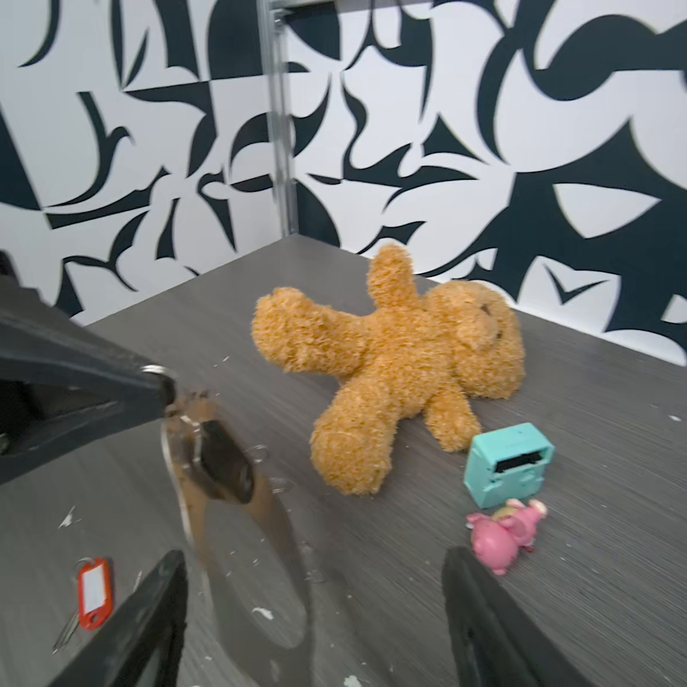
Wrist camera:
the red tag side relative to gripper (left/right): left
